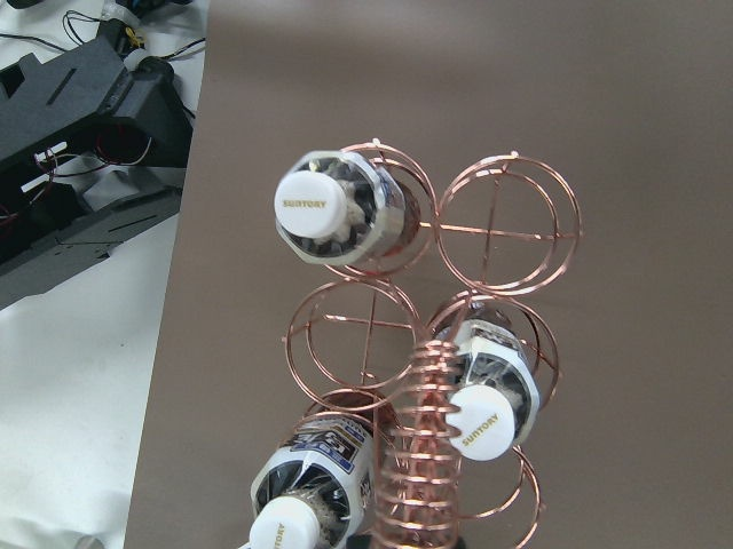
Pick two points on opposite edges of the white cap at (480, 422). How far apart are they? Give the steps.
True size ~ 3.0 cm
Opposite edges: (457, 427), (514, 415)
Size in pixels = sqrt((514 - 457)**2 + (427 - 415)**2) = 58 px
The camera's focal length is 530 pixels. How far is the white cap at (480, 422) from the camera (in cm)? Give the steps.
Depth = focal length * true size / size in pixels = 530 * 3.0 / 58 = 27.4 cm
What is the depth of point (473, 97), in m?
0.46
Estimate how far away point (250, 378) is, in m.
0.50
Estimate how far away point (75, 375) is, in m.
0.64
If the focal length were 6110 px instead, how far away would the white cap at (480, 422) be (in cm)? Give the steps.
Depth = focal length * true size / size in pixels = 6110 * 3.0 / 58 = 316.0 cm
